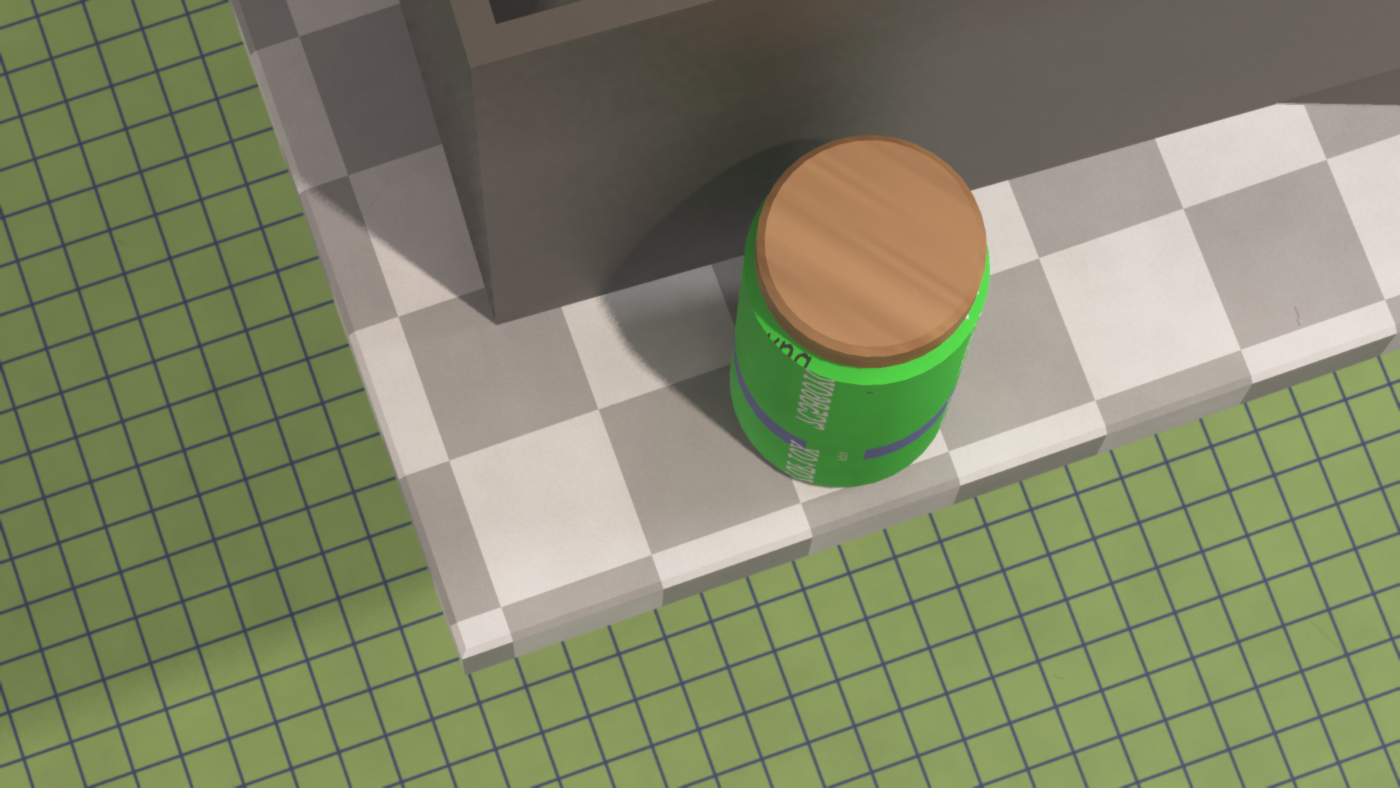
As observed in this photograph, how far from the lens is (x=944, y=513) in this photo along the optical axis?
2.057 metres

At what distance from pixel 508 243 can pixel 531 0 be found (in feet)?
0.389

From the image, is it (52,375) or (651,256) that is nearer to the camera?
(651,256)

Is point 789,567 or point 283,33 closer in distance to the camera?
point 283,33

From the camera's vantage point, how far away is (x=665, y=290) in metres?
1.106

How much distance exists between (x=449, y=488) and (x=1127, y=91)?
0.216 metres

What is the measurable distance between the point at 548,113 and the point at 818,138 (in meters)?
0.108

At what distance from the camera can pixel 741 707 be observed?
79.88 inches

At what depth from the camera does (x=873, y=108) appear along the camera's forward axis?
101.2 centimetres

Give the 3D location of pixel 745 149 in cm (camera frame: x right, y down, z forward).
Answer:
(1.2, -6.3, 101.3)

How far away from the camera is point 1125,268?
3.645 feet

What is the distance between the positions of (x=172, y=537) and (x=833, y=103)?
3.613ft

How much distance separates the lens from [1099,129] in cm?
109.4

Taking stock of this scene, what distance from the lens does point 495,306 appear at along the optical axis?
3.556 ft

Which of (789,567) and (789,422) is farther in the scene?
(789,567)

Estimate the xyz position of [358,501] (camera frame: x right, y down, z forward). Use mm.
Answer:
(-178, 56, 2051)

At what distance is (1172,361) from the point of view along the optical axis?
110.4cm

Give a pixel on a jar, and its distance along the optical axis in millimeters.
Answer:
(856, 309), 961 millimeters
